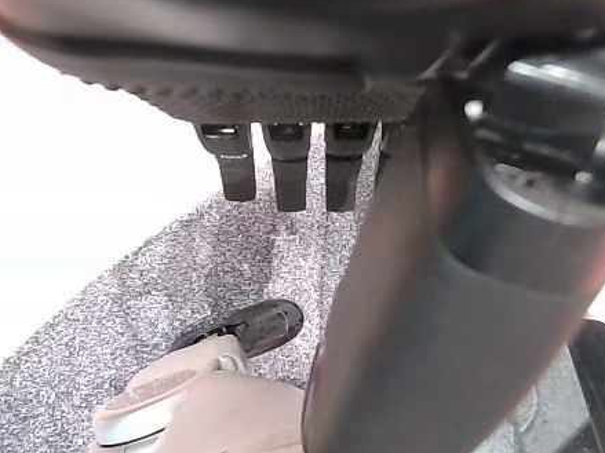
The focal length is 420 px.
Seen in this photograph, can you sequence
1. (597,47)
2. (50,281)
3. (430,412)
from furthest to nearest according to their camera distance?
(50,281), (430,412), (597,47)

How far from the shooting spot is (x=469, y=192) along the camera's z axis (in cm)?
5.4

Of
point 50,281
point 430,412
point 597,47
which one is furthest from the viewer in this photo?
point 50,281

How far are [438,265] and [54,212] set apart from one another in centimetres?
61.2

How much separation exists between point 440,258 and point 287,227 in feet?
1.830

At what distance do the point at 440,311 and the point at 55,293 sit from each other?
0.599 metres

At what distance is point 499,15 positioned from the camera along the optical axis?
4.9cm

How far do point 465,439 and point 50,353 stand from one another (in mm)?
591

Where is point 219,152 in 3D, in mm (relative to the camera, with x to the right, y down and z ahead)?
(-28, -25, 141)

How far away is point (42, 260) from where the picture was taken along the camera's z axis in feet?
1.797

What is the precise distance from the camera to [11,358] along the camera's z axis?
20.67 inches

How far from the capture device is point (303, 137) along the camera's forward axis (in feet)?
0.471

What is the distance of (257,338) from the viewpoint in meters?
0.556

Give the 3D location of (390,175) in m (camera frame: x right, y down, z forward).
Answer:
(0.014, -0.008, 0.068)

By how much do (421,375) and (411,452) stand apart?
2.4 cm

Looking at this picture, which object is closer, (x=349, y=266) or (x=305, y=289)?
(x=349, y=266)

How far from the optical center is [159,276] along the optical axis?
571 millimetres

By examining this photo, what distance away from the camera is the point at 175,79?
0.208 feet

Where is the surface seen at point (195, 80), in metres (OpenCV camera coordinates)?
(-0.017, -0.022, 0.064)

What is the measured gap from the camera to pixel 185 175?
597 millimetres

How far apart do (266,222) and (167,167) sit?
0.161 metres

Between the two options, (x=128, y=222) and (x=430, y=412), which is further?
(x=128, y=222)

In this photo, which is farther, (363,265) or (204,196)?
(204,196)
